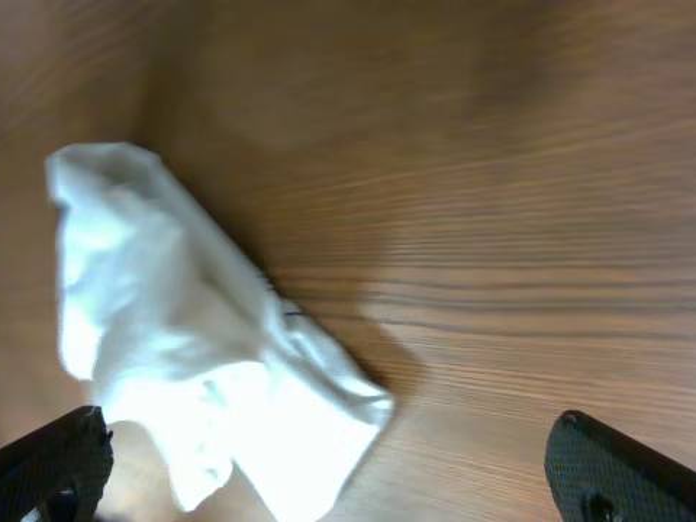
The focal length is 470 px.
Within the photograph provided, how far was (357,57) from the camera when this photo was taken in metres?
0.180

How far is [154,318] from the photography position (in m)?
0.233

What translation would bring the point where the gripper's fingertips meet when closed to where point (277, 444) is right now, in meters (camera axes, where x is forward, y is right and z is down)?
(0.168, -0.036, 0.068)

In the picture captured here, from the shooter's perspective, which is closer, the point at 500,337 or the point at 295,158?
the point at 500,337

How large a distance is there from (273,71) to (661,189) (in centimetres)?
15.3

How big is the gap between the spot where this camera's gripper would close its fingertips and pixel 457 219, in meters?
0.110

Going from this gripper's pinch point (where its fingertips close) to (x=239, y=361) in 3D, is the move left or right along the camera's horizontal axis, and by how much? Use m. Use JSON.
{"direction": "left", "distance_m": 0.050}

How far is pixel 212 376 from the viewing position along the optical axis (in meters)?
0.232

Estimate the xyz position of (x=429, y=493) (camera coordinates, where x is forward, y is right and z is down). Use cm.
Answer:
(24.4, 4.2, 12.0)

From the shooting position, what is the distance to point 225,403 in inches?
9.67

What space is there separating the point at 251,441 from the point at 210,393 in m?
0.048

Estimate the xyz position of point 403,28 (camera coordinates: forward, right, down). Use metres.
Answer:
(0.167, 0.020, -0.083)

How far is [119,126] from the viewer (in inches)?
11.14

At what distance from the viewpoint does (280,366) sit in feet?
0.789

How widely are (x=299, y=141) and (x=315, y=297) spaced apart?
0.078 m

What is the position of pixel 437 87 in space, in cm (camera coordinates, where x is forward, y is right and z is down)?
(16.8, 3.1, -6.1)

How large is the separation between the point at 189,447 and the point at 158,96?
19.4cm

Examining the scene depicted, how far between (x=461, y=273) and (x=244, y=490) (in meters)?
0.273

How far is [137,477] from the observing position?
489 mm

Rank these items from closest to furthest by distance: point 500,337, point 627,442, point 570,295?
point 627,442, point 570,295, point 500,337

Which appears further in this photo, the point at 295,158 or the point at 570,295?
the point at 295,158

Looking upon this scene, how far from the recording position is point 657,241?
0.484 ft

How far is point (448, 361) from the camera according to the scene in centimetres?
20.7

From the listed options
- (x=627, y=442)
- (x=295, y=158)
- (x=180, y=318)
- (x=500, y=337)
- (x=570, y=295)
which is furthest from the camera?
(x=180, y=318)

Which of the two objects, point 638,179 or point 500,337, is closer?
point 638,179

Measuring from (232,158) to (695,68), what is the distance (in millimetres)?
187

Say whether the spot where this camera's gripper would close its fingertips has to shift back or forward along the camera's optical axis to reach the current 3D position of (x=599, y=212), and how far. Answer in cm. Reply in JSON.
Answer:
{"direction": "forward", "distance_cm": 5.9}
